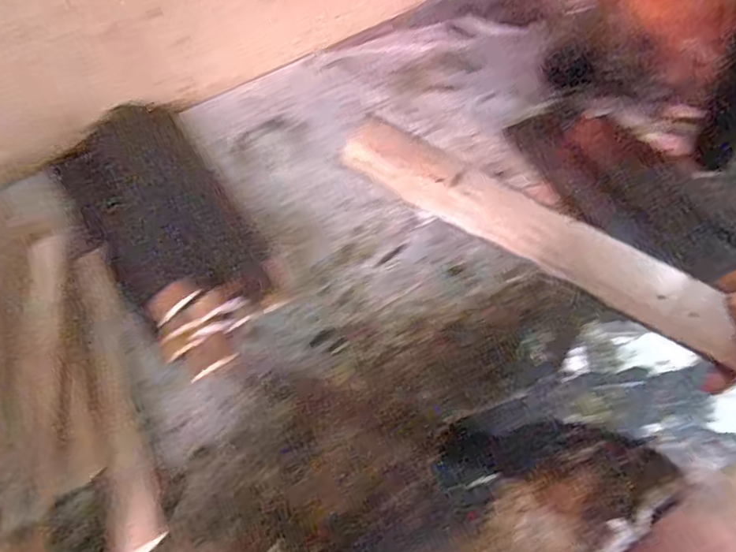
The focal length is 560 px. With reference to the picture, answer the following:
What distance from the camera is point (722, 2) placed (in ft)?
1.911

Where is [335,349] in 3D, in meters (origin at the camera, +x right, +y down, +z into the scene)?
(-0.031, 0.071, 0.547)

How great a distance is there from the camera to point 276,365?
542mm

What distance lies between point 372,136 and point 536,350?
0.856 ft

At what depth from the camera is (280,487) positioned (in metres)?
0.472

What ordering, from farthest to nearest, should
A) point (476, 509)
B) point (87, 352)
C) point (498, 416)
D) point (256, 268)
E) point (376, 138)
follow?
point (256, 268) → point (87, 352) → point (498, 416) → point (476, 509) → point (376, 138)

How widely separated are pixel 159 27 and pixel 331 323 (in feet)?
1.516

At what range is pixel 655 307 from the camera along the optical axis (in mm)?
348

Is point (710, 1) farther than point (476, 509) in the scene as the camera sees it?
Yes

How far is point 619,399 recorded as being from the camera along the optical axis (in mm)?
480

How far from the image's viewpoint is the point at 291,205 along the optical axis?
0.665m

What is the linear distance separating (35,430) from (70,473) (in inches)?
1.95

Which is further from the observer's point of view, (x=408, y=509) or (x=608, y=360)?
(x=608, y=360)

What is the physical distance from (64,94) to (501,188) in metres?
0.609

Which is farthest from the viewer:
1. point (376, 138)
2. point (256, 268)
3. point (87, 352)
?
point (256, 268)

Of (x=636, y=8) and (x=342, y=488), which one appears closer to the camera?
(x=342, y=488)

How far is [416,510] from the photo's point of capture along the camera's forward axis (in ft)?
1.472

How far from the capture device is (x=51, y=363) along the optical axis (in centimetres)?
52.6

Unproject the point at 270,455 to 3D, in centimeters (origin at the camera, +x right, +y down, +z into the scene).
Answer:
(-8.4, 15.6, 49.2)

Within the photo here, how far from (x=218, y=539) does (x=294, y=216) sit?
0.347m

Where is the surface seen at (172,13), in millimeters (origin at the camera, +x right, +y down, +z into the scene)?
(-250, -336, 730)

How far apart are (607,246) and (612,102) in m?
0.392

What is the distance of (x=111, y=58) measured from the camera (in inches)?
28.59
